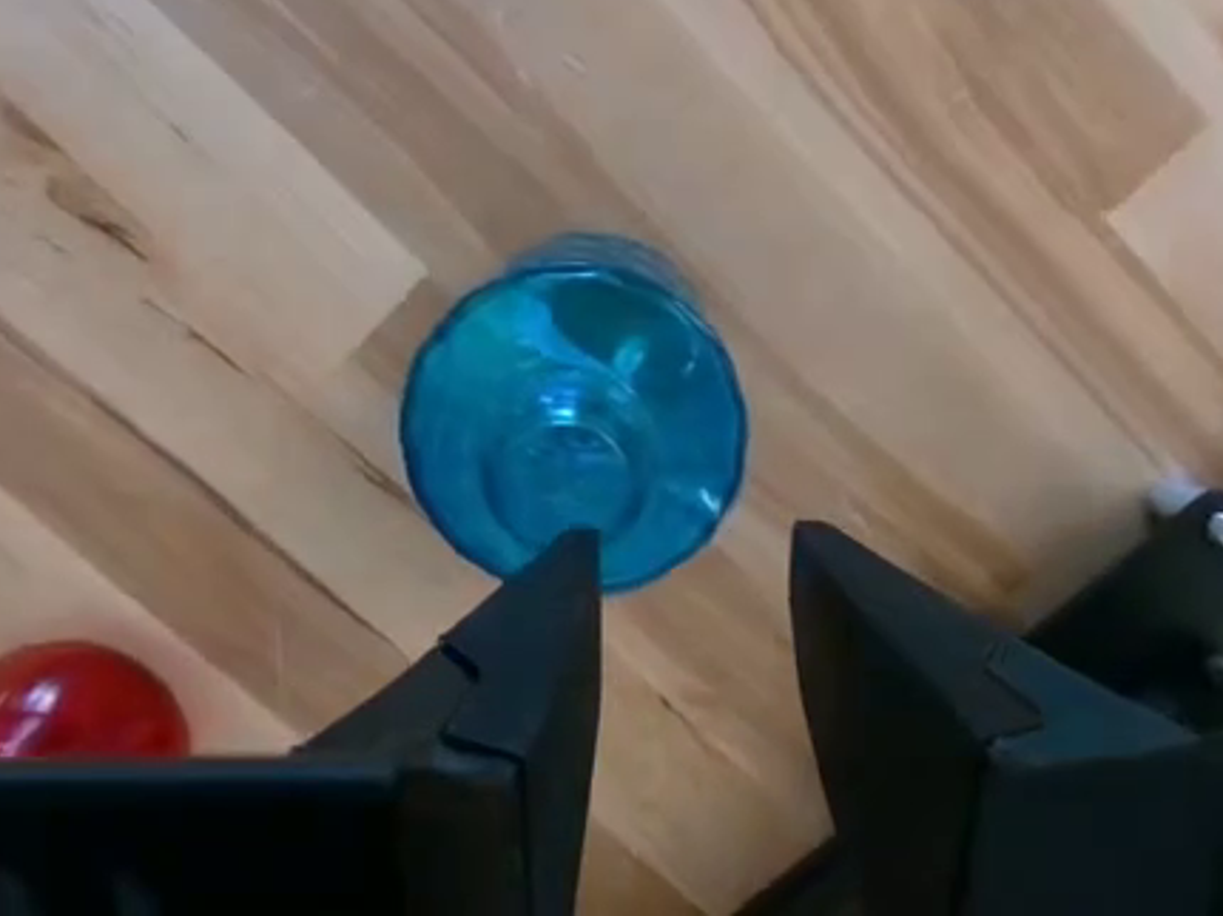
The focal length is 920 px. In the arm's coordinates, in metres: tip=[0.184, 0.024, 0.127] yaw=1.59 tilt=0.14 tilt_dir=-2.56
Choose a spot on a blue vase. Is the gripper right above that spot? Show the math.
Blue vase: pixel (575, 428)
Spot straight below the gripper: (694, 456)
Gap right in the image ≈ -0.018 m
Gap up in the image ≈ 0.005 m
Image right, in the arm's axes = (cos(yaw), sin(yaw)) = (cos(1.59), sin(1.59)) = (-0.019, 1.000)
Image up, in the arm's axes = (-sin(yaw), cos(yaw)) = (-1.000, -0.019)
Move = gap right · image right + gap up · image up = -0.018 · (-0.019, 1.000) + 0.005 · (-1.000, -0.019) = (-0.005, -0.018) m
New position = tip + move = (0.184, 0.024) + (-0.005, -0.018) = (0.179, 0.006) m
Length of the move = √((-0.005)² + (-0.018)²) = 0.019 m
Lined up (within 0.02 m)? 0.019 < 0.02, so yes
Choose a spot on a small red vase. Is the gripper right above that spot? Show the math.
Small red vase: pixel (63, 701)
Spot straight below the gripper: (694, 456)
Gap right in the image ≈ -0.166 m
Gap up in the image ≈ -0.093 m
Image right, in the arm's axes = (cos(yaw), sin(yaw)) = (cos(1.59), sin(1.59)) = (-0.019, 1.000)
Image up, in the arm's axes = (-sin(yaw), cos(yaw)) = (-1.000, -0.019)
Move = gap right · image right + gap up · image up = -0.166 · (-0.019, 1.000) + (-0.093) · (-1.000, -0.019) = (0.096, -0.164) m
New position = tip + move = (0.184, 0.024) + (0.096, -0.164) = (0.280, -0.140) m
Length of the move = √(0.096² + (-0.164)²) = 0.190 m
Lined up (within 0.02 m)? 0.190 ≥ 0.02, so no
